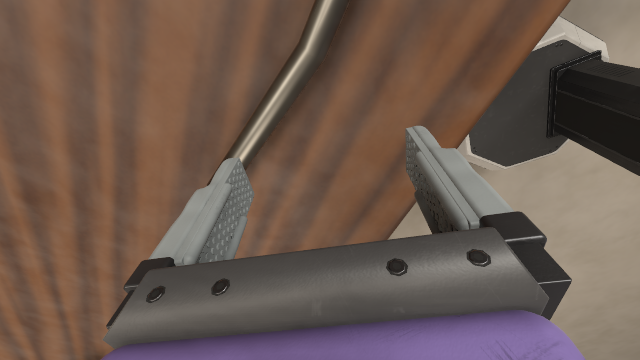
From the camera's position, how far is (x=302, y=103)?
0.235m

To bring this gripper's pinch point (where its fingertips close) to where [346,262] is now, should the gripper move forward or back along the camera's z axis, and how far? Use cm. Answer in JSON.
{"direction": "back", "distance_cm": 9.0}

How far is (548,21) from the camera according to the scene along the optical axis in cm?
19.9

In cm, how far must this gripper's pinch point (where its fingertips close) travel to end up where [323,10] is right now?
10.9

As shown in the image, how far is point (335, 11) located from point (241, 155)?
0.459 ft

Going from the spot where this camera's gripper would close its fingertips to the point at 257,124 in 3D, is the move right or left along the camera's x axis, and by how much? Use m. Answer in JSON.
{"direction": "left", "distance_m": 0.056}

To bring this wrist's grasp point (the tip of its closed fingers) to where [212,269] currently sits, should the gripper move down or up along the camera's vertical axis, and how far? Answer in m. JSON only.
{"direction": "down", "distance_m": 0.034}

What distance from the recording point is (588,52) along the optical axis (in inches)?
29.59

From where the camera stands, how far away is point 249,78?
223 millimetres

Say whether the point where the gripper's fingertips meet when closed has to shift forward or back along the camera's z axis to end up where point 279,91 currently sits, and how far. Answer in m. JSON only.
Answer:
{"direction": "forward", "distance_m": 0.054}

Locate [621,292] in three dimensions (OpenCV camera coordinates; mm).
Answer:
(2149, 802, 1835)

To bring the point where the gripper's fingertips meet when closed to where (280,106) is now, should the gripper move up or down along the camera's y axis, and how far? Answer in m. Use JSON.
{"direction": "up", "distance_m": 0.051}

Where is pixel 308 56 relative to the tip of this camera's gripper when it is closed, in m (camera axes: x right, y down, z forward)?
(-0.011, -0.083, 0.040)

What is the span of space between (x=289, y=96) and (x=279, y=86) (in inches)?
0.43

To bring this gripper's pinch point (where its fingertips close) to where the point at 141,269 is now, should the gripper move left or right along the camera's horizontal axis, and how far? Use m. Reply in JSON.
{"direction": "left", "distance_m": 0.062}

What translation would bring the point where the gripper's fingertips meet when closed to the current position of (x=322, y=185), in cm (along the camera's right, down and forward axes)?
(0.1, 1.6, 13.3)

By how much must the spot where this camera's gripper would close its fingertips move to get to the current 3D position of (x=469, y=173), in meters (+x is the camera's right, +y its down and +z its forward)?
(0.054, 0.007, -0.056)

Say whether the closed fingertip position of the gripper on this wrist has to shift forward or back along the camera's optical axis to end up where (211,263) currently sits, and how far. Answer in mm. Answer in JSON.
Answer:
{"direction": "back", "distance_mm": 82}

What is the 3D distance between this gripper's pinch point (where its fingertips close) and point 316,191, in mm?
140
